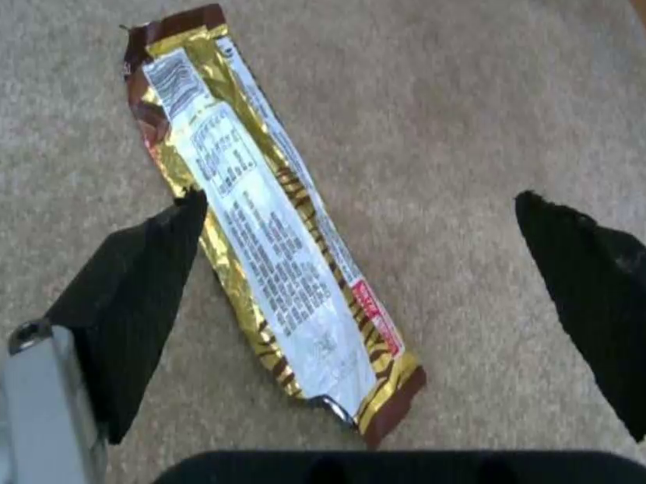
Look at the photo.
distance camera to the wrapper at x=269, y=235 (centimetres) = 18.7
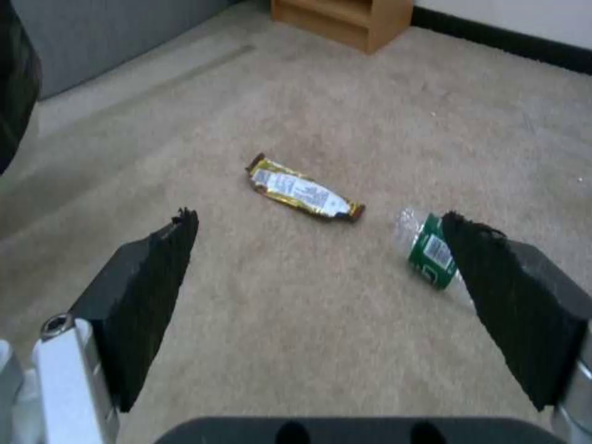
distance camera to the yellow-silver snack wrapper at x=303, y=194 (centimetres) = 49.1
